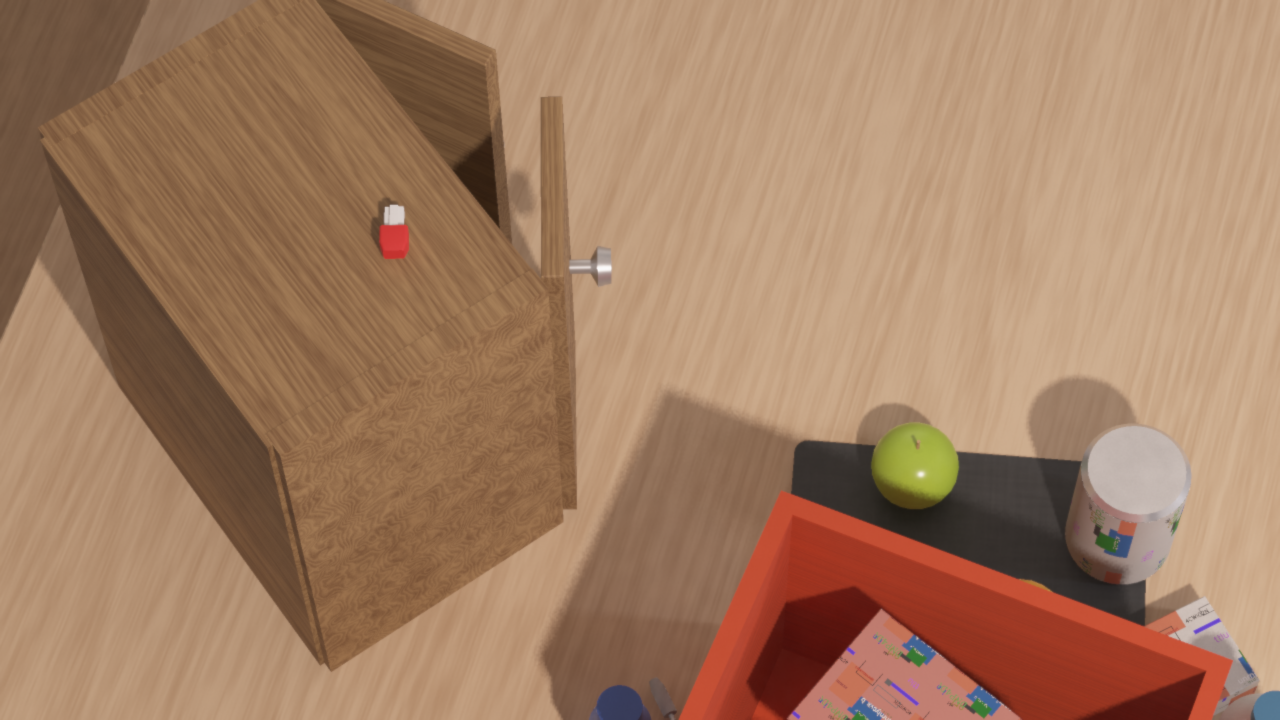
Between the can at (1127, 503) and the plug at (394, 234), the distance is 54 cm.
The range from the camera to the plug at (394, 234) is 204 cm.
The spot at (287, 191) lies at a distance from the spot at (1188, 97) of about 77 cm.
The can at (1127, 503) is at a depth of 222 cm.
